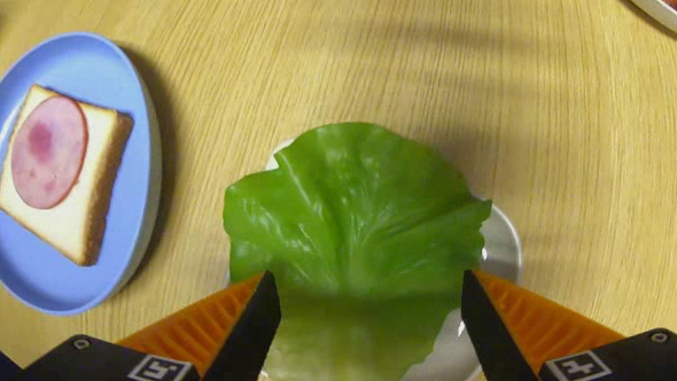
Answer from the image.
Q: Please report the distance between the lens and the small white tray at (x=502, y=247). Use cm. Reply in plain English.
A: Approximately 17.6 centimeters.
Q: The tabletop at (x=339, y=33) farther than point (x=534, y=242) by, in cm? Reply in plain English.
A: Looks like 3.0 centimeters.
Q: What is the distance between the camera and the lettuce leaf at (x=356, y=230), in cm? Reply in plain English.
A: 15.7 centimeters, roughly.
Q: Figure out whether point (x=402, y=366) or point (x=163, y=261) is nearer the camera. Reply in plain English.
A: Looks like point (x=402, y=366).
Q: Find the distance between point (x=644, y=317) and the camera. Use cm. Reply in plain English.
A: It's 16.8 centimeters away.
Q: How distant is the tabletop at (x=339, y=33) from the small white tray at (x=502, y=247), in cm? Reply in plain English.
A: The distance is about 17.2 centimeters.
